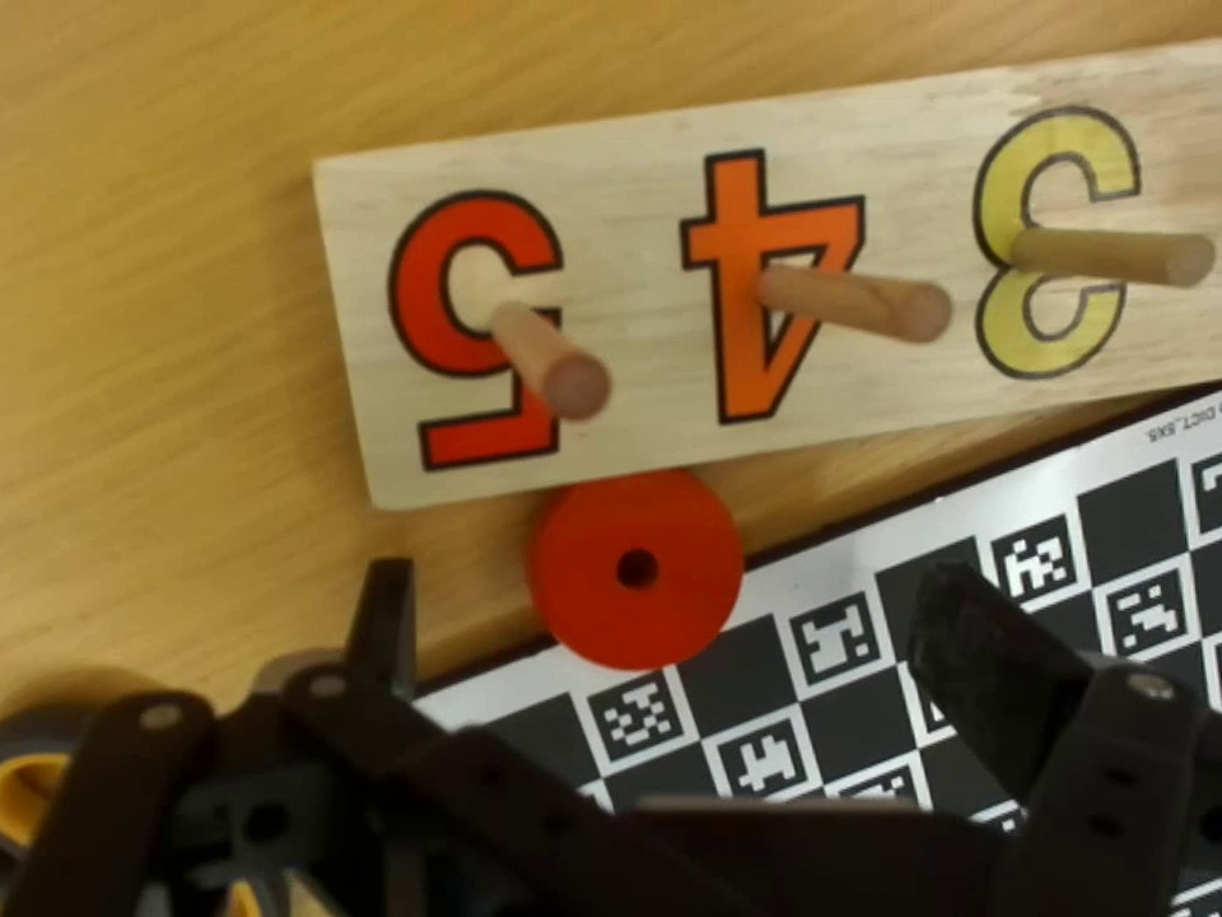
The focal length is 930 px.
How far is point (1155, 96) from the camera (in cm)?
14.0
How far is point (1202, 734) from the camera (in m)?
0.11
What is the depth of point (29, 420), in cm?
14.7
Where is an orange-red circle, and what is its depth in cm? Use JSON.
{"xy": [637, 613], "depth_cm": 15.8}
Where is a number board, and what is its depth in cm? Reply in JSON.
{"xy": [919, 217], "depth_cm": 14.1}
